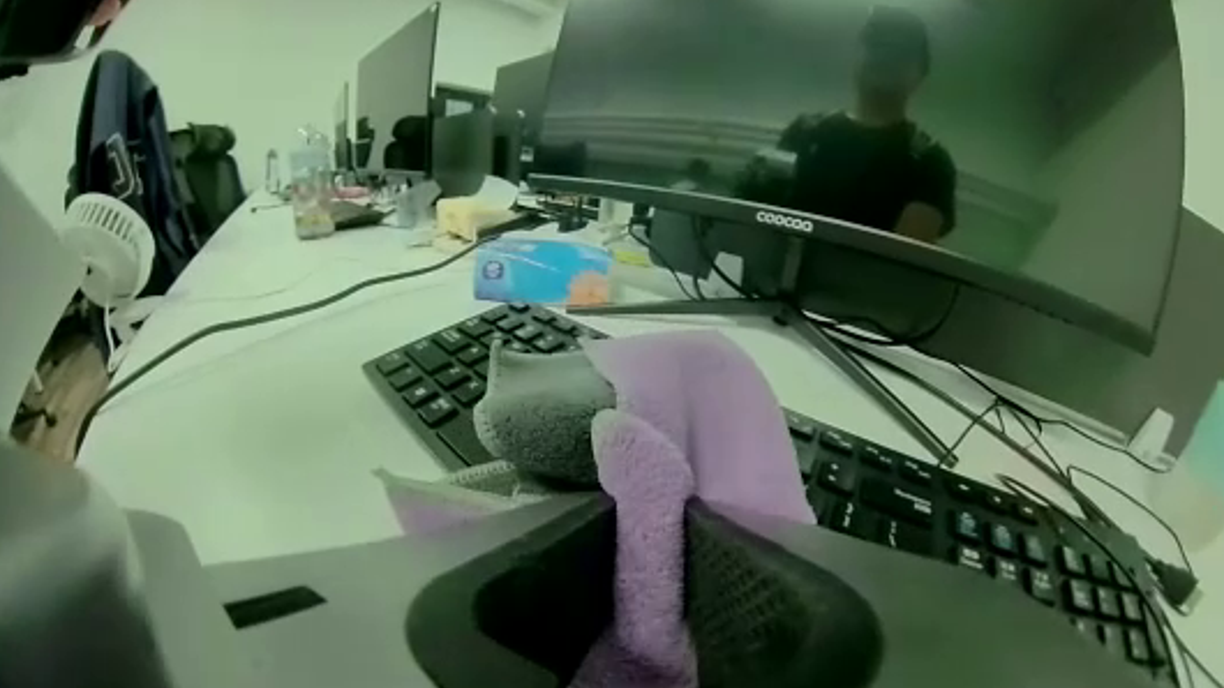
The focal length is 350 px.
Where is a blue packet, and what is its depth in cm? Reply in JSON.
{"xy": [536, 273], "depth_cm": 33.5}
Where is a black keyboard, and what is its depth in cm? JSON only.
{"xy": [943, 527], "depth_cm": 10.8}
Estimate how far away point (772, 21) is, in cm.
23.2
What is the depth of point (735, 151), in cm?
27.1
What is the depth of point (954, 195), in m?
0.193
